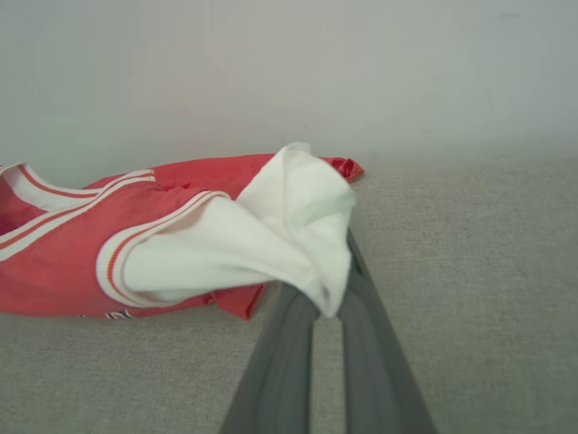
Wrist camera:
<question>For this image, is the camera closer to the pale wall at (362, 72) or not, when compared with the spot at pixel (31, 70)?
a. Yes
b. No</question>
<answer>a</answer>
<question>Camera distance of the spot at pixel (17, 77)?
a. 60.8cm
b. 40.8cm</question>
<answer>b</answer>
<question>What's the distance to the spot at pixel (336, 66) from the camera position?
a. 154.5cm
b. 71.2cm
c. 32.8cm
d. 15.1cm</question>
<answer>c</answer>
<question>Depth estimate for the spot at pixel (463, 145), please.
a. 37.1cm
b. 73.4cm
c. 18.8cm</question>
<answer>a</answer>
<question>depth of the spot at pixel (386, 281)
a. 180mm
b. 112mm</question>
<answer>a</answer>
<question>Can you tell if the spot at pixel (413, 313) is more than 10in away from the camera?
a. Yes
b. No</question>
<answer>b</answer>
